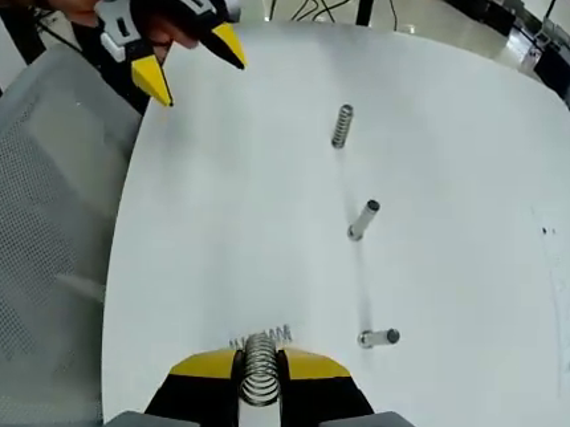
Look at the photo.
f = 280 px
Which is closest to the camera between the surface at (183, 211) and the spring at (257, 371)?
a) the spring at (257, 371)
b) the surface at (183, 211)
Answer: a
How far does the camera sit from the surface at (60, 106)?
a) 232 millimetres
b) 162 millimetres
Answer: a
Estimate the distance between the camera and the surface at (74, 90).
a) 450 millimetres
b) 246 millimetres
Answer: b
